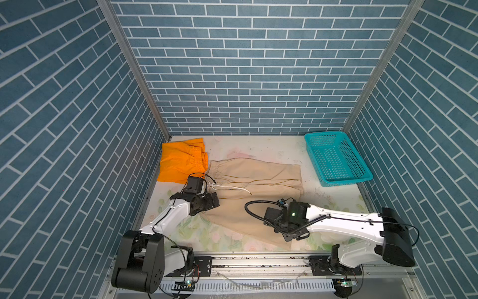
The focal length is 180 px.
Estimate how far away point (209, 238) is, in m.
0.828
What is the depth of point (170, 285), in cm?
71.6
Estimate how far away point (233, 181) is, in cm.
99.5
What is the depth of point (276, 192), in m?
0.948
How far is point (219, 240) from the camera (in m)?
0.825
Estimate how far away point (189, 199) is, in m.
0.621
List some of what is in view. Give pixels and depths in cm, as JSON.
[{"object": "white vented cable duct", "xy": [208, 286], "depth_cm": 71.4}, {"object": "teal plastic basket", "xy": [335, 163], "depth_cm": 110.7}]
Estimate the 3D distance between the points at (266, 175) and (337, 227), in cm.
57.0
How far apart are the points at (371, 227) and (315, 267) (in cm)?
42.0
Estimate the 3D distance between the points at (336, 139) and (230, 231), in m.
0.833
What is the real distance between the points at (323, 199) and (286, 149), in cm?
37.7
